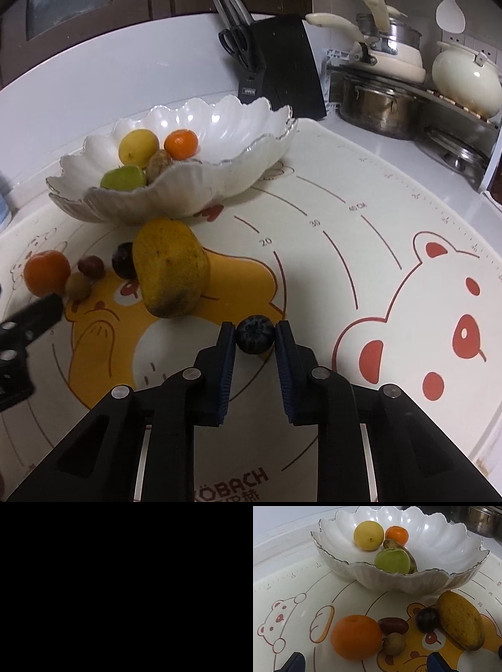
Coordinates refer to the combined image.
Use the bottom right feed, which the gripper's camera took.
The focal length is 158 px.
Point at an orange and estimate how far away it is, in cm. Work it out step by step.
Position in the image: (356, 636)
Edge pixels: (329, 637), (382, 637)
Size in the image = 382 - 329 = 53 px
Physical size ≈ 4.7 cm
Depth = focal length × physical size / size in the image = 158 × 4.7 / 53 = 14.0 cm
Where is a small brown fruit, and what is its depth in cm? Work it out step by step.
Position in the image: (394, 643)
Edge pixels: (392, 656), (396, 632)
Size in the image = √((396 - 392)² + (656 - 632)²) = 24 px
Physical size ≈ 2.3 cm
Depth = focal length × physical size / size in the image = 158 × 2.3 / 24 = 15.1 cm
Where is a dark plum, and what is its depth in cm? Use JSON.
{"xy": [427, 616], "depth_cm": 16.0}
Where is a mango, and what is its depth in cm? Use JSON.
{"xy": [461, 624], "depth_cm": 14.1}
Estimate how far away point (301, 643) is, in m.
0.17
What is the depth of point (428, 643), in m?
0.16
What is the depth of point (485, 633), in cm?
16.4
